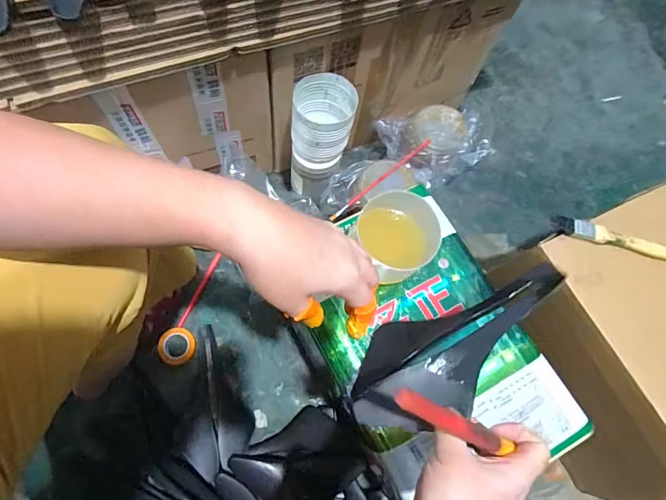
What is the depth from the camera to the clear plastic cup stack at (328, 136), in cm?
64.0
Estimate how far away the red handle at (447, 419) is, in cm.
26.2
